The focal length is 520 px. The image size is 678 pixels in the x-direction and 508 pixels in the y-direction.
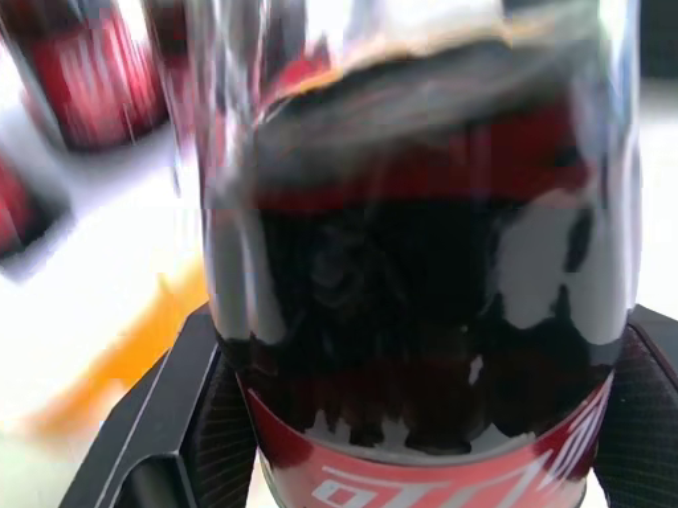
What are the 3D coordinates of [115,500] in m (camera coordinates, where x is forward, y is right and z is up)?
(0.053, -0.023, -0.026)

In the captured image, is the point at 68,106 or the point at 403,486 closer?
the point at 403,486

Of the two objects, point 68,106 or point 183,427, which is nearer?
point 183,427

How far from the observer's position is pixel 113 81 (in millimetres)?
215

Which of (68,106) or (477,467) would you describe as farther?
(68,106)

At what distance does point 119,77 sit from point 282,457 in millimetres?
199

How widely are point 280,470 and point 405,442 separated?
0.020m

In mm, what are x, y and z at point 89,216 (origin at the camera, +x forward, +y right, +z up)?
(208, -99, 15)

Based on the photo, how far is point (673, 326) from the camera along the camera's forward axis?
70mm

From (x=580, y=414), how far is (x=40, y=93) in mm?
227

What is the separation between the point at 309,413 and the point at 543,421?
26mm

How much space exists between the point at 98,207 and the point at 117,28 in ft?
0.238

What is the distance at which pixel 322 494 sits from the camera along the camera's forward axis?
0.062 metres

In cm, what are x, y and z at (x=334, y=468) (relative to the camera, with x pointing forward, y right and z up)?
(5.9, 0.0, -2.5)

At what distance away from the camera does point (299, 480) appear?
0.064 metres

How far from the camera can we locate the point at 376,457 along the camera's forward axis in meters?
0.057

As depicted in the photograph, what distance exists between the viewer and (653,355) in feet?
0.220

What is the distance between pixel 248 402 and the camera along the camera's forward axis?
0.068 metres

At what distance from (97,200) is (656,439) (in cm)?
21.0

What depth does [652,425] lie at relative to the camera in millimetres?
65

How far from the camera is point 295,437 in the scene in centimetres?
6.1
